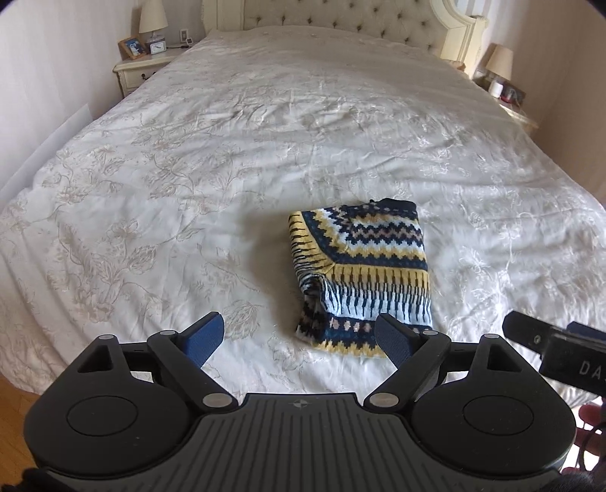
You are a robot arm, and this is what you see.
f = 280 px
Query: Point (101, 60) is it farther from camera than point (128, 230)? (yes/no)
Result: Yes.
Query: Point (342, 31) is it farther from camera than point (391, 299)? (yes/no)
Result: Yes.
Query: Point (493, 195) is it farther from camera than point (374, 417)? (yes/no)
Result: Yes.
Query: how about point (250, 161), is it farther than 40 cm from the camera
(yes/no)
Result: Yes.
